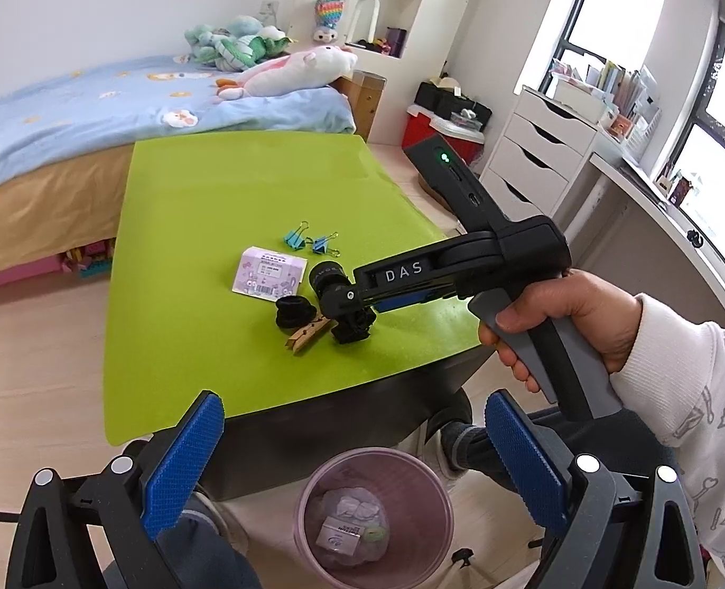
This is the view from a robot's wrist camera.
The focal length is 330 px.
Looking at this photo, what's the depth of the surface at (523, 78)? 137.2 centimeters
Is the surface at (185, 227) nearer to the point the photo was taken from than the surface at (206, 440)? no
Which is closest to the camera between the surface at (449, 446) and the surface at (525, 179)? the surface at (449, 446)
Estimate how far from the lens the surface at (374, 141) is. 187.1 centimeters
camera to the surface at (463, 254) distance pls 17.1 centimeters
